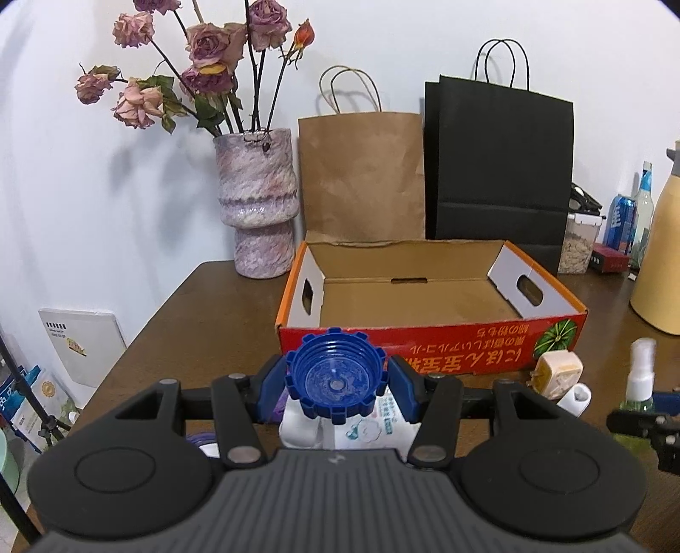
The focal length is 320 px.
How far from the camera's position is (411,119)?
0.458 m

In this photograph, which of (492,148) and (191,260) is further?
(191,260)

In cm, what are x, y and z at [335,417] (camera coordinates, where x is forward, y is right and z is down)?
(13.0, -0.1, 5.8)

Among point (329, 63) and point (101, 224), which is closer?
point (329, 63)

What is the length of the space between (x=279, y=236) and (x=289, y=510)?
0.496 meters

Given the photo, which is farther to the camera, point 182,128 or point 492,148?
point 182,128

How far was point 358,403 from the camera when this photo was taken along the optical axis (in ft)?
0.437

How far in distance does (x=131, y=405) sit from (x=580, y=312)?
39.2 cm

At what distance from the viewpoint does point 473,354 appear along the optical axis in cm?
28.8

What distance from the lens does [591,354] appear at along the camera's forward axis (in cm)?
30.8

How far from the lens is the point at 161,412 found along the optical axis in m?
0.072

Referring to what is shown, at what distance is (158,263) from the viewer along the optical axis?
25.91 inches

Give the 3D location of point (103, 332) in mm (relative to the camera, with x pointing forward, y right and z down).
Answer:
(749, -700, 143)

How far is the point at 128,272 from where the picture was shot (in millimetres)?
670

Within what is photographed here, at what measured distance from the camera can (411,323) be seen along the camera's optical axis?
405 millimetres

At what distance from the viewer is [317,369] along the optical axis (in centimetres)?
15.7

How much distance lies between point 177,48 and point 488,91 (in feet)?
1.888

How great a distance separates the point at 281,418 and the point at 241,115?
513mm

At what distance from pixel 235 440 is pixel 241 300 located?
1.389 feet

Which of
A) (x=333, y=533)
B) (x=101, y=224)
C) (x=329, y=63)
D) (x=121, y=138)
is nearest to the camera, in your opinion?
(x=333, y=533)

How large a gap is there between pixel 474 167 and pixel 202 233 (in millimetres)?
536

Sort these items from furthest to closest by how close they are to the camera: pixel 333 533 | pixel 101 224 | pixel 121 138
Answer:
1. pixel 101 224
2. pixel 121 138
3. pixel 333 533

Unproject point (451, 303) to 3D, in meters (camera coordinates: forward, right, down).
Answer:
(0.443, 0.167, 0.028)
